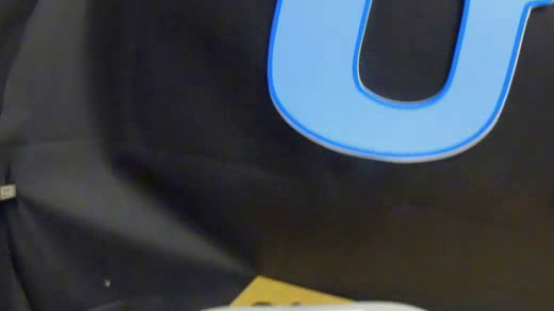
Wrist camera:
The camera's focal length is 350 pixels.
(1) What's the depth of the spot at (434, 235) in this frame?
Solution: 16.1 inches
(2) Find which of the spot at (349, 172) and the spot at (521, 23) lies farther from the camera.
Solution: The spot at (349, 172)
(3) what is distance of the spot at (163, 86) to the camera
Solution: 19.3 inches
(4) Give me the range from the camera to the spot at (474, 111).
Solution: 13.0 inches
